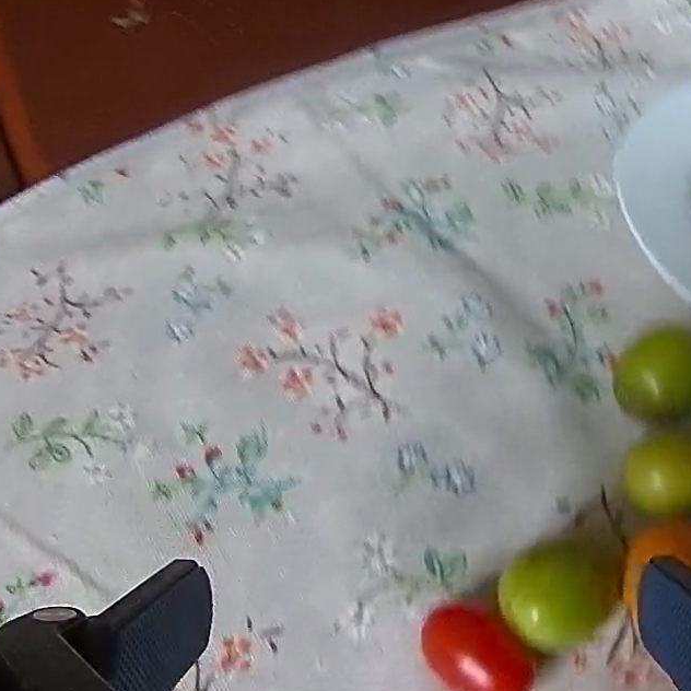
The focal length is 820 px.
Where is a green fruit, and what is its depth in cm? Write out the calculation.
Pixel: (557, 594)
Edges: (515, 634), (600, 550)
Apparent size = sqrt((600 - 515)^2 + (634 - 550)^2) = 120 px
True size: about 2.8 cm
Depth = focal length * true size / apparent size = 820 * 2.8 / 120 = 19.1 cm
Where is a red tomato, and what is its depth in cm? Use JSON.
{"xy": [477, 656], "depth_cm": 18.3}
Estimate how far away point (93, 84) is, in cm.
30.2
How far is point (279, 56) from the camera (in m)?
0.345
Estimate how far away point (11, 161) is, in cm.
30.9
